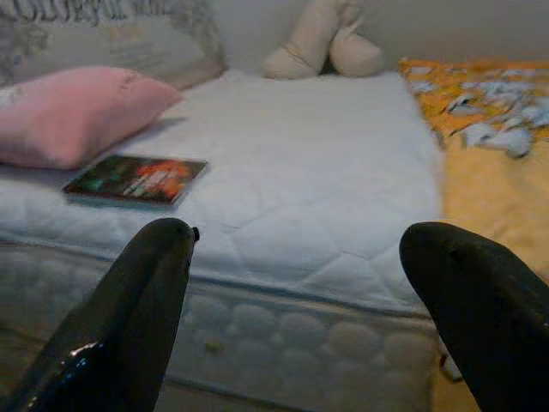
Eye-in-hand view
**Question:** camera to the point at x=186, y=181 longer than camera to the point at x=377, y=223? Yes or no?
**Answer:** Yes.

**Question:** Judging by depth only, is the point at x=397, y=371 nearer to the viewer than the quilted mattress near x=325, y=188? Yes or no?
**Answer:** Yes.

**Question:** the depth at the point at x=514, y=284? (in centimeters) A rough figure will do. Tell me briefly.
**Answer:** Somewhere near 6 cm.

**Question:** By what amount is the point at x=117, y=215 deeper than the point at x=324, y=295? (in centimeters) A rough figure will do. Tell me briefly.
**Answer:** Estimated 10 cm.

